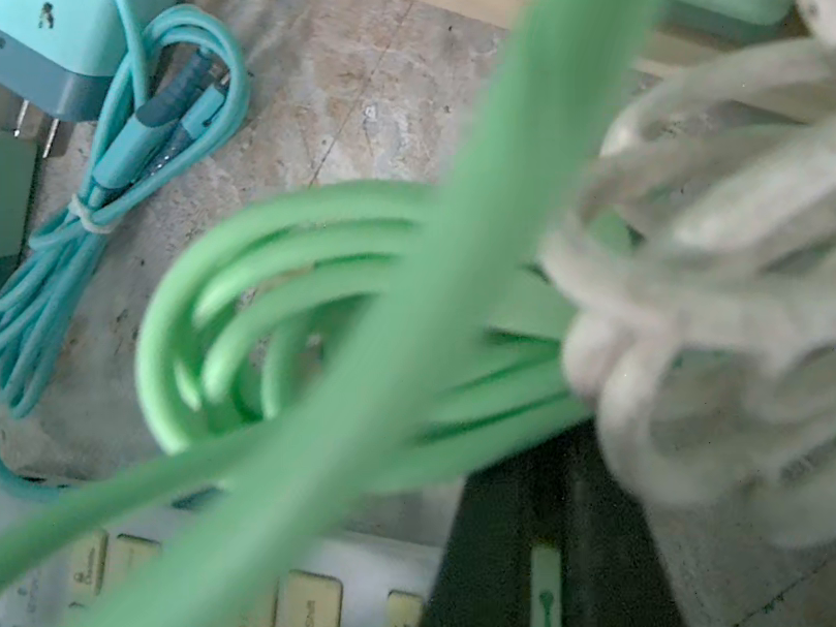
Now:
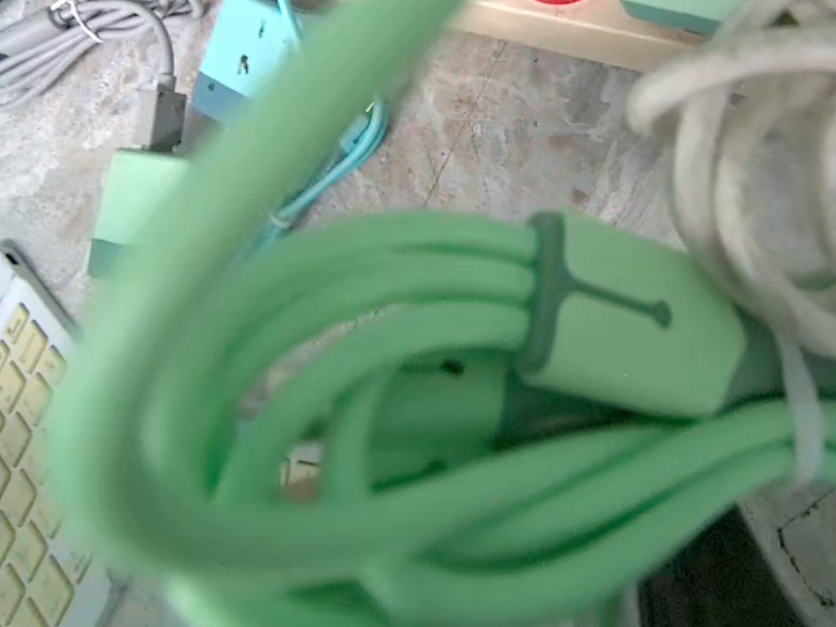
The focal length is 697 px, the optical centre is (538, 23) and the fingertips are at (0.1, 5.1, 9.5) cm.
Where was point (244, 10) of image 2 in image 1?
out of view
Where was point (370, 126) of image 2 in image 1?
[227, 103]
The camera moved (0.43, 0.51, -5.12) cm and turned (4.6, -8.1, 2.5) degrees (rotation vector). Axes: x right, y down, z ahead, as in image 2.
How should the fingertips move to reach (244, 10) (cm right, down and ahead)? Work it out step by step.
Match in image 1: out of view, so can't triangulate
Depth ≈ 25.8 cm
Right of the camera = (x − centre x) × depth ÷ focal length = (244 − 538) × 25.8 ÷ 697 = -10.9 cm
Down from the camera = (y − centre y) × depth ÷ focal length = (10 − 23) × 25.8 ÷ 697 = -0.5 cm
Offset = (right, down, depth) − fingertips = (-10.9, -0.5, 25.8) − (0.1, 5.1, 9.5) = (-11.0, -5.6, 16.3) cm
Between the fingers? no
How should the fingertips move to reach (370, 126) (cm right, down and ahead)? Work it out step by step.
Match in image 1: (227, 103)
Lens distortion: small, but non-square pixels can throw off triangulation
Depth ≈ 24.2 cm
Right of the camera ≈ -5.8 cm
Down from the camera ≈ 3.3 cm
Offset = (right, down, depth) − fingertips = (-5.8, 3.3, 24.2) − (0.1, 5.1, 9.5) = (-5.9, -1.8, 14.7) cm
Between the fingers? no
